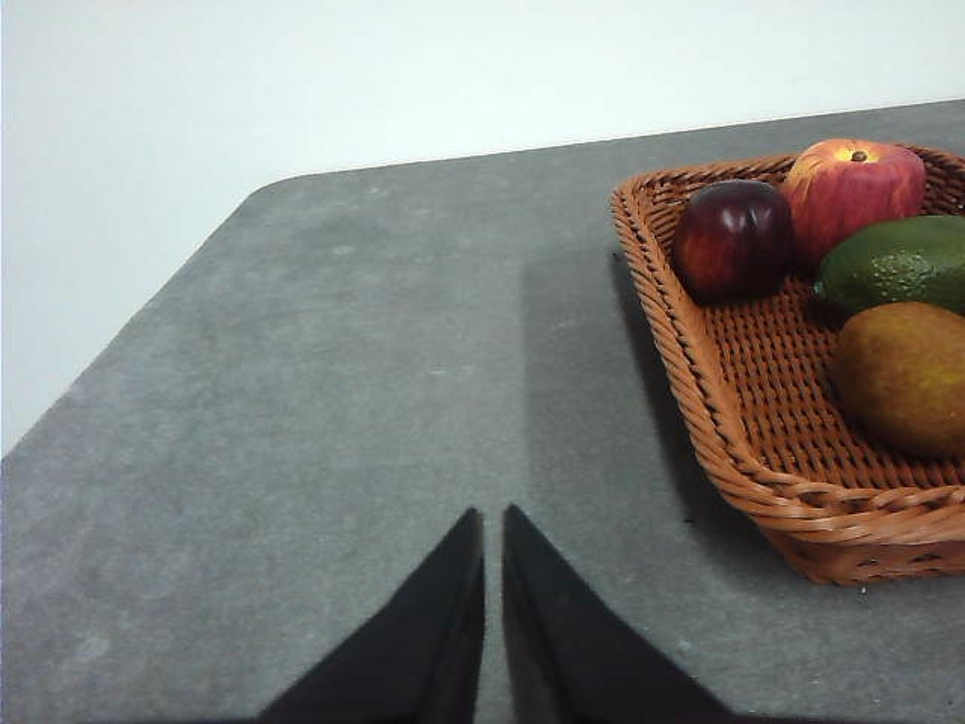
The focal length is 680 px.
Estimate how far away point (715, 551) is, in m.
0.254
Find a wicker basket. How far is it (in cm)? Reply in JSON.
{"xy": [664, 332], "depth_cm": 27.9}
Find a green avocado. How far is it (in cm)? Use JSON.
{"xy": [900, 264], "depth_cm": 30.9}
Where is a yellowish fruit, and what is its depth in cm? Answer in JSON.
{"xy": [905, 377], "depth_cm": 25.3}
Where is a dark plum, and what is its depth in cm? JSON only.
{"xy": [735, 237], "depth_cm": 34.7}
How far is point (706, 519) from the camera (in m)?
0.267
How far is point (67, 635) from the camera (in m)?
0.258
